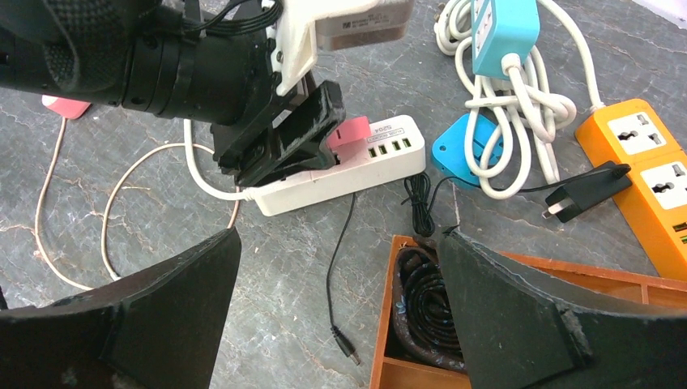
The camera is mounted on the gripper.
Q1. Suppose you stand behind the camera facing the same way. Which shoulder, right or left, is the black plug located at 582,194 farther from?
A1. left

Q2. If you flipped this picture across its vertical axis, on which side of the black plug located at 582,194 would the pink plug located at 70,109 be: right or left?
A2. right

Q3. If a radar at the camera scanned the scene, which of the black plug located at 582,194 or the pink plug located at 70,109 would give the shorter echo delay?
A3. the black plug

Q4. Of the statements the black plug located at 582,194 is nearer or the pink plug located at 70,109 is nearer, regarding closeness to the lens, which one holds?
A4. the black plug is nearer

